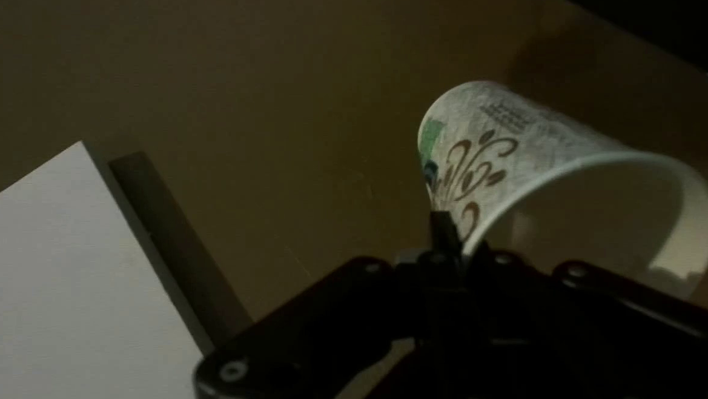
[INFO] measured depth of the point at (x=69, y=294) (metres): 0.395
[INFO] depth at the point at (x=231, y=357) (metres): 0.089
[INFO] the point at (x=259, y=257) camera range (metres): 0.424
